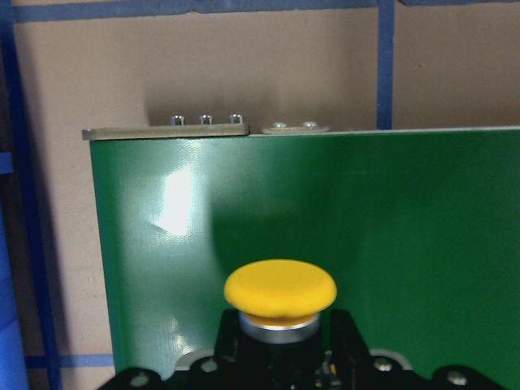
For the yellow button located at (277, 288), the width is 4.0 cm.
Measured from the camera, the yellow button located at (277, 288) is 13.0 cm away.
